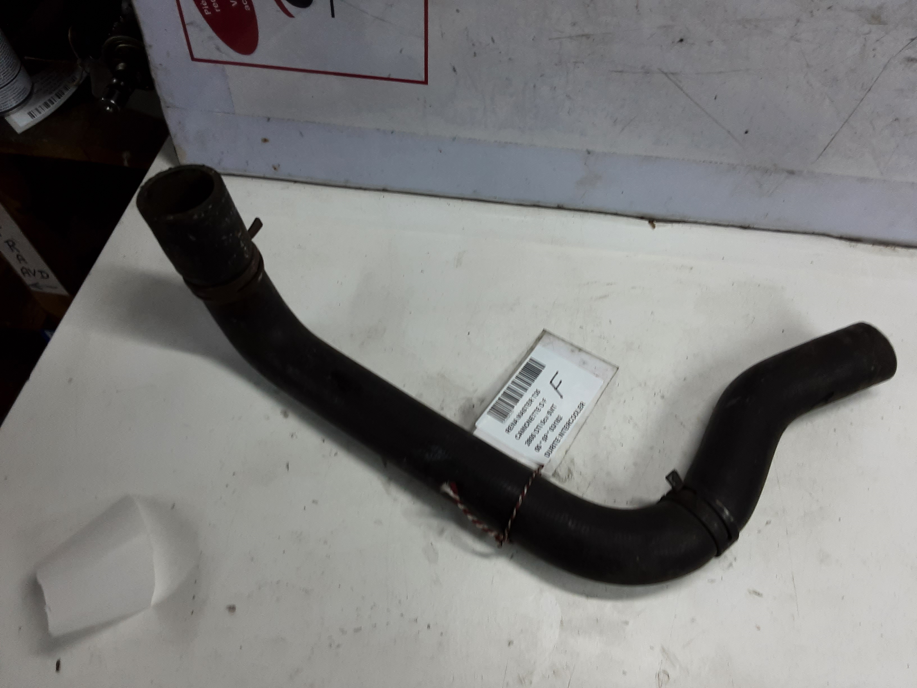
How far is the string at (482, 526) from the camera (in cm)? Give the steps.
Edge pixels: (440, 487), (530, 486)
Real size: about 6.1 cm
Size in the image = sqrt((530 - 440)^2 + (487 - 486)^2) = 90 px
Focal length: about 720 px
Distance = focal length * real size / size in the image = 720 * 6.1 / 90 = 48.8 cm
